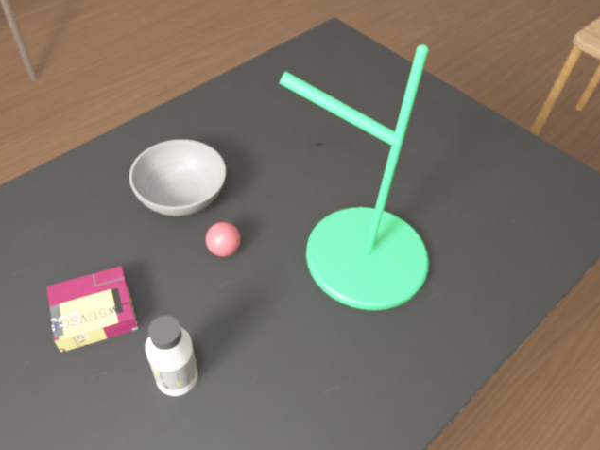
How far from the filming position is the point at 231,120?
0.862m

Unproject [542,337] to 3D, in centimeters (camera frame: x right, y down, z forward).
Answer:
(66.5, 31.0, 155.1)

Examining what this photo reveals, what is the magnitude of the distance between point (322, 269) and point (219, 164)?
206 millimetres

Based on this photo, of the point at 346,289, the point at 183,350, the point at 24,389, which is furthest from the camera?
the point at 346,289

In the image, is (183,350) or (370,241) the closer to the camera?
(183,350)

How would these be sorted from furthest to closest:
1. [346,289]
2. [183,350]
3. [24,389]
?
[346,289], [24,389], [183,350]

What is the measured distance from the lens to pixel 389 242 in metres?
0.713

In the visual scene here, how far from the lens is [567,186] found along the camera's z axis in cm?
81.4

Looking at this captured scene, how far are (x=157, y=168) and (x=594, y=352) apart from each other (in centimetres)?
132.7

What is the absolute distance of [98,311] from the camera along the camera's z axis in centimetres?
60.9

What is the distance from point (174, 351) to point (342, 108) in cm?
28.4

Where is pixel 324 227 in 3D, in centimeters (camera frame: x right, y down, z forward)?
(3.2, 0.3, 72.2)

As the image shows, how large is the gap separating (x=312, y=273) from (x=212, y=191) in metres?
0.184

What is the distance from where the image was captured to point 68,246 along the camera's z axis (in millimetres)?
694

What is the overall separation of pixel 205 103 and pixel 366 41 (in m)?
0.334

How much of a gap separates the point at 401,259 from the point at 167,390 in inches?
12.59

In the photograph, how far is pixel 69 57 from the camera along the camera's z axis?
2.218 meters

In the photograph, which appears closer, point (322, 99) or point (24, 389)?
point (322, 99)

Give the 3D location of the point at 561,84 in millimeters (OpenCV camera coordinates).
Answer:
(817, -438, 1770)

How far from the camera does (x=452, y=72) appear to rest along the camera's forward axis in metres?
2.293

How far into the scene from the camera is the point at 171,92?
2.116 meters

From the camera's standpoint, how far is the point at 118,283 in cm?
63.3
